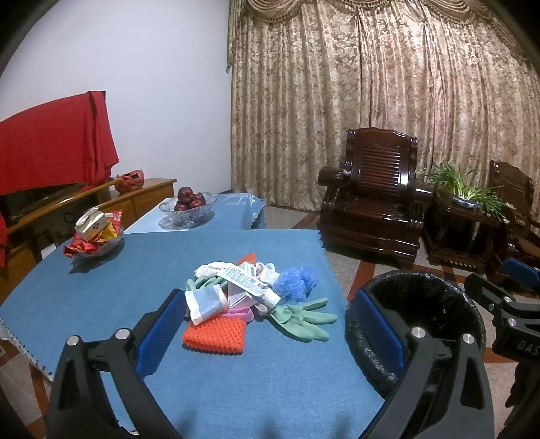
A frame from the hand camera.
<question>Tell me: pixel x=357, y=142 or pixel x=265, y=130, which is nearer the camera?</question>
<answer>Pixel x=357, y=142.</answer>
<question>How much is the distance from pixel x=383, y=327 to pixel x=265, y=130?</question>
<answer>~8.4ft.</answer>
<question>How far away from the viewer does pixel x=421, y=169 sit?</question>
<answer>~5.0ft.</answer>
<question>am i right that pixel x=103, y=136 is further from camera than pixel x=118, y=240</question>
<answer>Yep.</answer>
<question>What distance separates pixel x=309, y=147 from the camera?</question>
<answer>~7.1ft.</answer>
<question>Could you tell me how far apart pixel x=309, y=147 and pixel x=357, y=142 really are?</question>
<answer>~2.0ft.</answer>
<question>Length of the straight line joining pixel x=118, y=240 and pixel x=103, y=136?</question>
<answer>~3.2ft.</answer>
